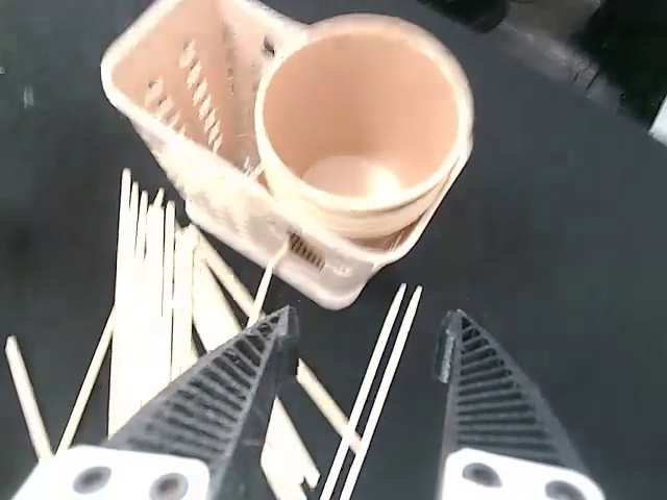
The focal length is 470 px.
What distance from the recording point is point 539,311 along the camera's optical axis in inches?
13.30

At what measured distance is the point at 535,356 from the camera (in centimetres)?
33.1

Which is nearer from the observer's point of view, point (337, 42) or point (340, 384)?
point (337, 42)

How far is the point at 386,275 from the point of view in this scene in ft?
1.098

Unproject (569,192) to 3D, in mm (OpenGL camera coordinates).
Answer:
(183, 39, -360)

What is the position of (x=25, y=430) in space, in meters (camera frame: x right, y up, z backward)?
(-0.193, -0.120, -0.303)

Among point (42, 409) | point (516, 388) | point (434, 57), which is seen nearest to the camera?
point (516, 388)

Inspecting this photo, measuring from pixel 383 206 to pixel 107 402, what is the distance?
0.787 ft

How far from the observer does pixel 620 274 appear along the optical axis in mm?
348

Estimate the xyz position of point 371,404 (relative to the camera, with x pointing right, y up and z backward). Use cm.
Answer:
(2.9, -10.8, -31.7)

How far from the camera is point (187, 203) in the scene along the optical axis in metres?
0.332

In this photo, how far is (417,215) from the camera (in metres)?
0.201

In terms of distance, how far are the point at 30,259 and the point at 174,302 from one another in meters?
0.103

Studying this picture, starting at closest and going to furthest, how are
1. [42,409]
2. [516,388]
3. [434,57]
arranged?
[516,388], [434,57], [42,409]

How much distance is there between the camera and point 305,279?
0.323 metres

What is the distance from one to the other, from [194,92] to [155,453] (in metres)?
0.222

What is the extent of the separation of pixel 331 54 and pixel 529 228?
22.4cm

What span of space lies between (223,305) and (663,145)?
14.25 inches

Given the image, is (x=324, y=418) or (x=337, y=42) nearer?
(x=337, y=42)

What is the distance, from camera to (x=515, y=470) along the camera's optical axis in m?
0.074

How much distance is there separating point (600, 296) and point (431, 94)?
237 millimetres

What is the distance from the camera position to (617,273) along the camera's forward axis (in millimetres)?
348
